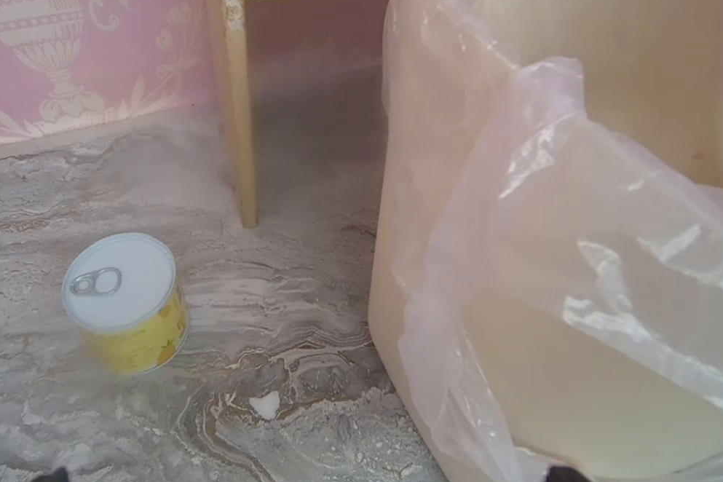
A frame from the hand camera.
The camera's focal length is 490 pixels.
Input: Keeping the yellow tin at pixel column 120, row 294 where it is, which way must the thin plastic liner be moved to reach it, right or left?
Output: left
Input: Hey, can you tell me if the yellow tin at pixel column 120, row 294 is narrower than 10 centimeters?
Output: yep
Input: What is the depth of the yellow tin at pixel column 120, row 294 relative to the thin plastic liner, as seen from the camera: farther or closer?
Output: farther
Input: Please state whether the yellow tin at pixel column 120, row 294 is down or up from the thin plastic liner in the image frame.
Output: down
